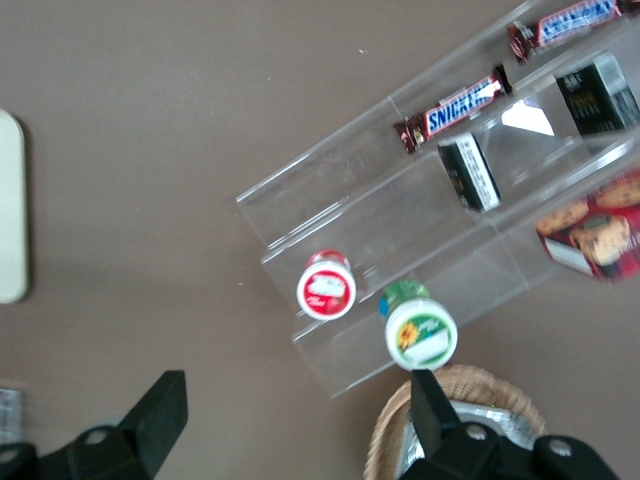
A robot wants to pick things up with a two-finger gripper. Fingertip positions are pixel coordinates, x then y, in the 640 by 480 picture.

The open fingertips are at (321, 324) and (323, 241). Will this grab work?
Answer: Yes

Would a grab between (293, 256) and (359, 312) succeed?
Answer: Yes

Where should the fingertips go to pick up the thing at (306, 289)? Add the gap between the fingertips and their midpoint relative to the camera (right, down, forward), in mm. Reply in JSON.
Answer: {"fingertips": [[289, 281], [364, 286]], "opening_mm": 77, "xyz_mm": [2, 44, 392]}

